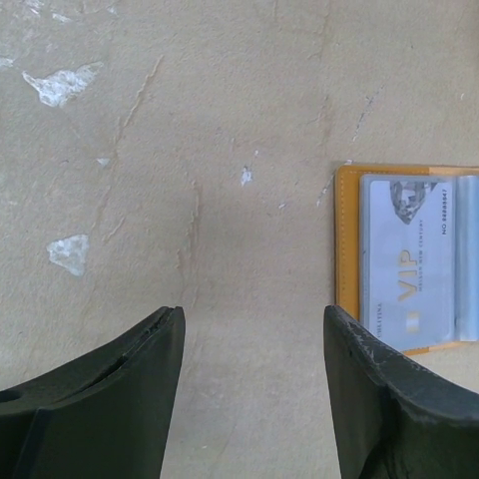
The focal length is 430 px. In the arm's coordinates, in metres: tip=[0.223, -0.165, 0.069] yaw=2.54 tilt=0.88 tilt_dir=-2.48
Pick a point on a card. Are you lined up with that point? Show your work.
Card: pixel (407, 235)
Going straight down, the gripper lands at: (215, 296)
Gap right in the picture: about 0.100 m
Gap up in the picture: about 0.030 m
Picture right, in the arm's axes = (cos(yaw), sin(yaw)) = (cos(2.54), sin(2.54)) = (-0.824, 0.566)
Picture up, in the arm's axes = (-sin(yaw), cos(yaw)) = (-0.566, -0.824)
Move = gap right * picture right + gap up * picture up = 0.100 * (-0.824, 0.566) + 0.030 * (-0.566, -0.824) = (-0.099, 0.032) m
Goal = tip + move = (0.223, -0.165) + (-0.099, 0.032) = (0.124, -0.133) m
Distance to move = sqrt((-0.099)^2 + 0.032^2) = 0.104 m
Lined up (within 0.02 m)? 0.104 >= 0.02, so no
